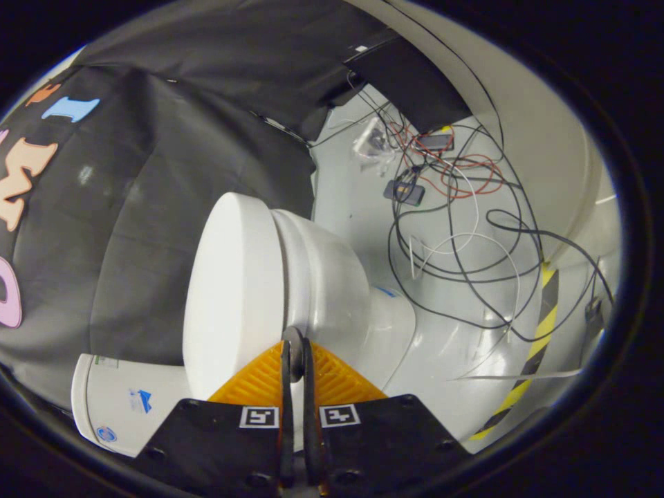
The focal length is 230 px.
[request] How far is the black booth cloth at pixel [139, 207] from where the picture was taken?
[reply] 49.8 centimeters.
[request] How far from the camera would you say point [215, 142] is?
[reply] 70.7 centimeters.
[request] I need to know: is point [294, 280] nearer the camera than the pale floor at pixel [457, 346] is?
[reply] Yes.
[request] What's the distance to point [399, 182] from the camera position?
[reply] 60.6 centimeters.
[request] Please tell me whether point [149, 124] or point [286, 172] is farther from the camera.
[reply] Point [286, 172].
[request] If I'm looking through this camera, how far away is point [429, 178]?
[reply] 53.3 centimeters.
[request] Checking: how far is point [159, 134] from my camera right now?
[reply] 53.9 centimeters.
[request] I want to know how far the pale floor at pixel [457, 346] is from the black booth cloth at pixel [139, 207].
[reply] 93.4 centimeters.
